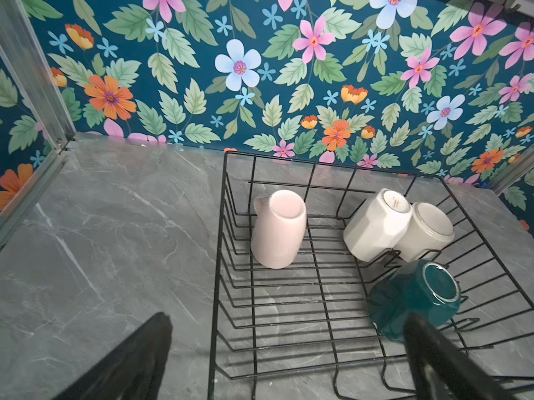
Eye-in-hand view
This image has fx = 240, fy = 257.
left/right shift for the white mug at pixel 378,224 ... Right by 13.8 cm.
remaining stroke from the jaw tips to the white mug at pixel 378,224 ... 24.7 cm.
